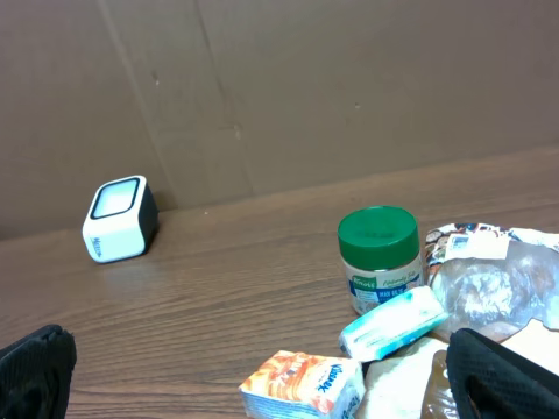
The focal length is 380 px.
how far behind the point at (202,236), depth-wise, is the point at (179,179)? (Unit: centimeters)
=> 10
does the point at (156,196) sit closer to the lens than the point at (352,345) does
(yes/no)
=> no
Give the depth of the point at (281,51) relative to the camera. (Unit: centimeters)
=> 54
